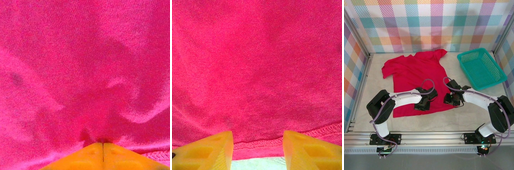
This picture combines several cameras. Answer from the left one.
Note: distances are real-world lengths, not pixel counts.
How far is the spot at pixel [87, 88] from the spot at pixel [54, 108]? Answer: 2.2 cm
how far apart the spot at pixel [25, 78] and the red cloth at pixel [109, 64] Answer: 4.3 cm
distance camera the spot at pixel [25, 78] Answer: 9.2 cm
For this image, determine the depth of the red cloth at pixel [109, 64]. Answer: 8.2 cm
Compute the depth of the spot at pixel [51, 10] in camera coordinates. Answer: 7.7 cm
